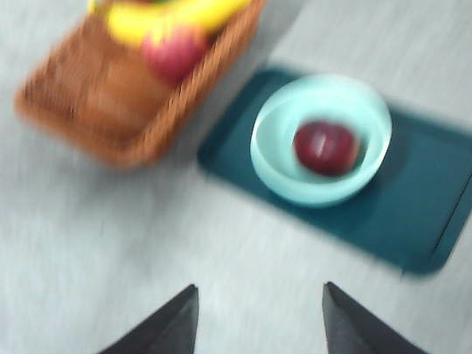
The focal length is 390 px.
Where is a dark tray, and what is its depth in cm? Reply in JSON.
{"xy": [406, 219], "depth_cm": 36.0}
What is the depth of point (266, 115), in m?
0.373
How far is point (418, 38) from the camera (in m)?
0.444
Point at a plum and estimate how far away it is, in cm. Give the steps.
Position in the image: (326, 146)
Edges: (294, 140), (357, 156)
Apparent span = sqrt((357 - 294)^2 + (156 - 140)^2) = 65 px
Real span: about 5.9 cm
Distance = focal length * real span / apparent span = 390 * 5.9 / 65 = 35.4 cm
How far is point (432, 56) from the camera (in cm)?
43.1
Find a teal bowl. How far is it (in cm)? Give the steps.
Position in the image: (332, 98)
Edges: (260, 109), (379, 168)
Apparent span = sqrt((379 - 260)^2 + (168 - 109)^2) = 133 px
Real span: about 12.4 cm
Distance = focal length * real span / apparent span = 390 * 12.4 / 133 = 36.4 cm
